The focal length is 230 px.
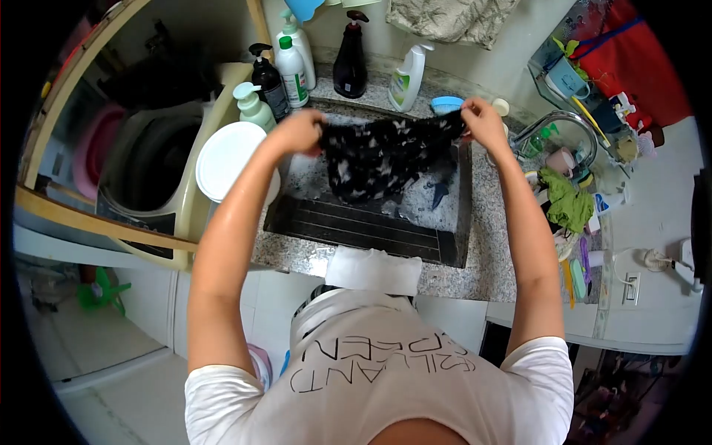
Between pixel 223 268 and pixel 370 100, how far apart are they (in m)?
0.570

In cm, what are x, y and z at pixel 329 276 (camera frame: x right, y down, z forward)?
(-7.0, 10.9, 48.1)

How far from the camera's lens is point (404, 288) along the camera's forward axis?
49.0 cm

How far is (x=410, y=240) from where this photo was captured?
0.584 metres

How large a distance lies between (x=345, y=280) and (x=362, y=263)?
0.053 metres

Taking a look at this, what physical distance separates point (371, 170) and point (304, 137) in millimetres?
216

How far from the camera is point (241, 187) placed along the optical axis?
24.5 centimetres

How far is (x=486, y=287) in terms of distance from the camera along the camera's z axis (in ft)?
1.695

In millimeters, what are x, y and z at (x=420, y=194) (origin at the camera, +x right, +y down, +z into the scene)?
(168, -90, 639)

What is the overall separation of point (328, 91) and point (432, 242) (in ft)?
1.716

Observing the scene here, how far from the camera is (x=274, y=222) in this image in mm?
560

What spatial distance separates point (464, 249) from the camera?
1.827ft

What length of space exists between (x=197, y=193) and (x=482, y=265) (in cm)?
68.6

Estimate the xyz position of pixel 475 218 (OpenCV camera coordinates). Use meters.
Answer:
(0.294, -0.020, 0.545)

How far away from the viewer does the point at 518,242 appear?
0.907ft

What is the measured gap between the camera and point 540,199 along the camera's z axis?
0.502 meters

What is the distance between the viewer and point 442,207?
0.638 m

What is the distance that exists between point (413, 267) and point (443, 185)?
29.2 centimetres

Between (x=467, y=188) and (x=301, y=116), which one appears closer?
(x=301, y=116)
